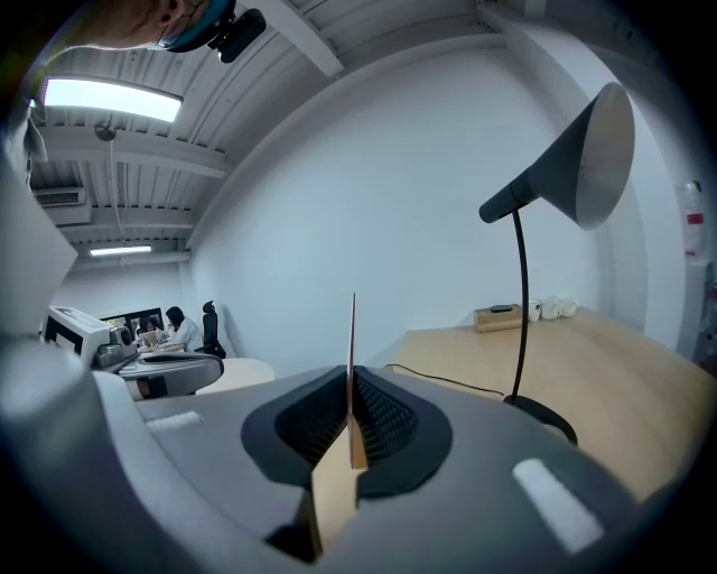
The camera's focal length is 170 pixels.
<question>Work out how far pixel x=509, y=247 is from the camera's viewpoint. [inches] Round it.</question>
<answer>25in.</answer>
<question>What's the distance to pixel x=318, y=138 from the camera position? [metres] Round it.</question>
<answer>1.00m.</answer>
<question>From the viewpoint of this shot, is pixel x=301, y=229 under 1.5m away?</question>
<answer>Yes.</answer>
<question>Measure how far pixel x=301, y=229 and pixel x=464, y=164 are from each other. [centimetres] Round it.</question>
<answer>110cm.</answer>
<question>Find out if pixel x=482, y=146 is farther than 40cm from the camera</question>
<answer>Yes.</answer>
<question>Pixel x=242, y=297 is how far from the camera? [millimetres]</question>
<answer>1724mm.</answer>
